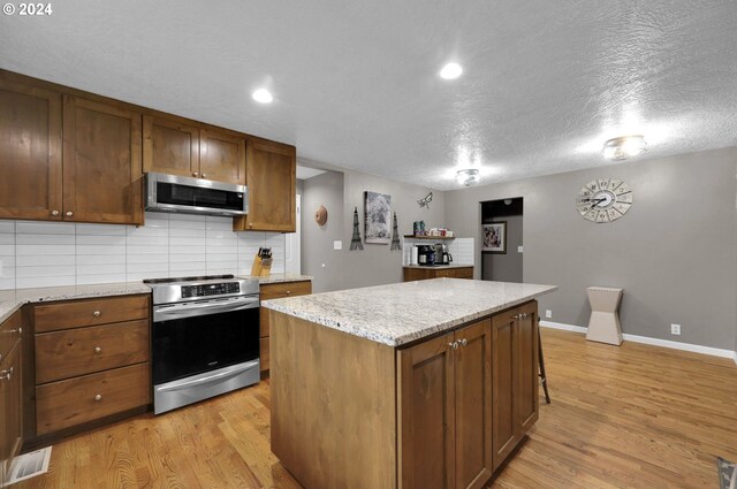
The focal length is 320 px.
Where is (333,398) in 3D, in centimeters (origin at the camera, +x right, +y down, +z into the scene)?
(-15, 65, 133)

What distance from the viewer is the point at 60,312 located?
1927 mm

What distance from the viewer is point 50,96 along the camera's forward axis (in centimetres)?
209

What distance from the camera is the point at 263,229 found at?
10.4 ft

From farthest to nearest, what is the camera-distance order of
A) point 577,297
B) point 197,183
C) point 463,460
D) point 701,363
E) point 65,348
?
point 577,297 → point 701,363 → point 197,183 → point 65,348 → point 463,460

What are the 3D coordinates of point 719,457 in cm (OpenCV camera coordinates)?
(200, 122, 180)

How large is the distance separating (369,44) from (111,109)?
1.99 meters

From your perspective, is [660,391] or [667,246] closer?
[660,391]

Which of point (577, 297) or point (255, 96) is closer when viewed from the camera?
point (255, 96)

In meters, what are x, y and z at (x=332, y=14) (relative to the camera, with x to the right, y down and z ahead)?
(-0.17, -1.09, 1.50)

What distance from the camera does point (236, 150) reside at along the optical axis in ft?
9.74

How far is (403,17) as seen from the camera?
151 cm

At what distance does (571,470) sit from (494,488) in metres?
0.49

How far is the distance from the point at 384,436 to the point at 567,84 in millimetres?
2369

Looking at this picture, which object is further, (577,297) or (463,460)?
(577,297)

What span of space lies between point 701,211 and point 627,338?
170 cm

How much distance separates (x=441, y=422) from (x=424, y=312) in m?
0.43

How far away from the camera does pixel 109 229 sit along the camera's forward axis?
2541 millimetres

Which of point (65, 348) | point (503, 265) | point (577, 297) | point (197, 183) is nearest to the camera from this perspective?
point (65, 348)

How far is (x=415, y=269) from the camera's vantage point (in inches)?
201

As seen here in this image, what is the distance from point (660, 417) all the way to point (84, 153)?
4.48 meters

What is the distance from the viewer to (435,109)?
2525 millimetres

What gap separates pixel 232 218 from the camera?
10.4 ft
